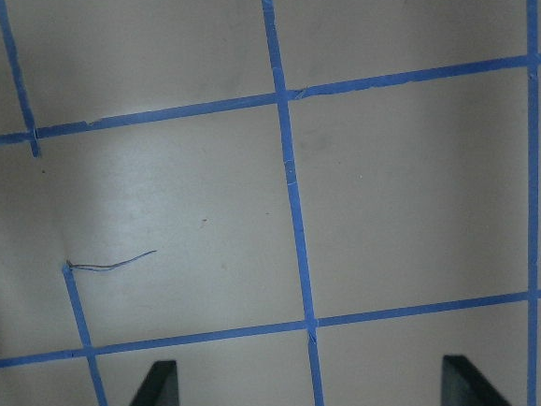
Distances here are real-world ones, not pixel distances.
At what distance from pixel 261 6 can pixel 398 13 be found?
0.13 m

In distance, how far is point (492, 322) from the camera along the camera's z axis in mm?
466

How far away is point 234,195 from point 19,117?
0.22m

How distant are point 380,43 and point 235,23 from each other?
13.6cm

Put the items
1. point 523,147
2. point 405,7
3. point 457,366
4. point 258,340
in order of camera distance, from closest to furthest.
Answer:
1. point 457,366
2. point 405,7
3. point 523,147
4. point 258,340

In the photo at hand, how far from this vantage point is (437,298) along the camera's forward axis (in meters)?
0.46

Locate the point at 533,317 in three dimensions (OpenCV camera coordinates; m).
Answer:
(0.286, 0.124, 0.465)

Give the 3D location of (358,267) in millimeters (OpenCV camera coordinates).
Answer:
(92, 67, 455)

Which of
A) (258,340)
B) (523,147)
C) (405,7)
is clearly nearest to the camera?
(405,7)

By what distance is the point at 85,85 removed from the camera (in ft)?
1.37

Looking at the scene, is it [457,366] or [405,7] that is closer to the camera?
[457,366]

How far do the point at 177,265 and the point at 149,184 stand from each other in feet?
0.29

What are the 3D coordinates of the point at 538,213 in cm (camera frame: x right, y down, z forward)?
(27.4, 1.1, 44.0)

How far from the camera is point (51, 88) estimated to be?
41.9 centimetres

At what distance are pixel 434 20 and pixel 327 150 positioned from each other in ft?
0.50

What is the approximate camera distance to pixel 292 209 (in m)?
0.44

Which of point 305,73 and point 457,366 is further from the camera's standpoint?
point 305,73

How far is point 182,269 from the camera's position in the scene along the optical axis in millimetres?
458

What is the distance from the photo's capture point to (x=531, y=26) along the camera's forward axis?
40.1 cm

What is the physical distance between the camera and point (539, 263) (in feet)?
1.48

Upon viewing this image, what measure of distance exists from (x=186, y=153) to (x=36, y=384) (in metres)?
0.32

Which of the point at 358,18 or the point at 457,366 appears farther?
the point at 358,18

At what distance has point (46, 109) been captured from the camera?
42.3 cm
